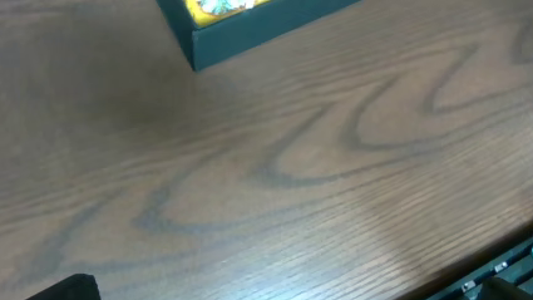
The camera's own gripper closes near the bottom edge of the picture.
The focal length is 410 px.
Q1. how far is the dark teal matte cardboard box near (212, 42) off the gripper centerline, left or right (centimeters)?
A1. Compared with the fingertips, the dark teal matte cardboard box near (212, 42) sits off to the side by 6.3 cm to the left.

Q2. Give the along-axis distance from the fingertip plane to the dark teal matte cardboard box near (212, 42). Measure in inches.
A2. Ignoring sideways offset, the dark teal matte cardboard box near (212, 42) is ahead of the fingertips along the tool axis by 11.6 in.

